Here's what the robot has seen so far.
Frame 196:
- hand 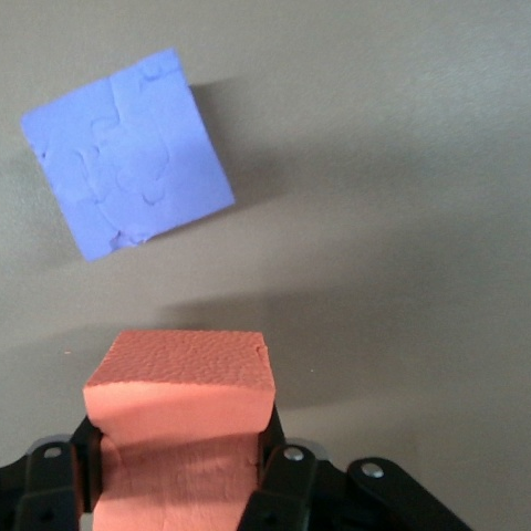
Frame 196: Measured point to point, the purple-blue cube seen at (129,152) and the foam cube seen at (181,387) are 8.4 cm apart.
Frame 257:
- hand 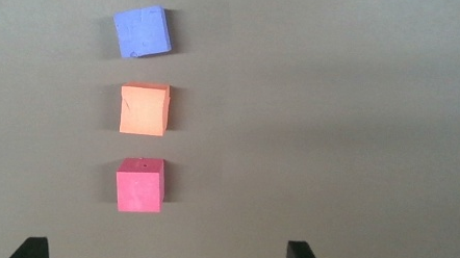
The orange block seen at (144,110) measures 6.5 cm across.
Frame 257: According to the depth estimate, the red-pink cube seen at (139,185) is 56.0 cm from the camera.
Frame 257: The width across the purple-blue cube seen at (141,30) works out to 6.5 cm.
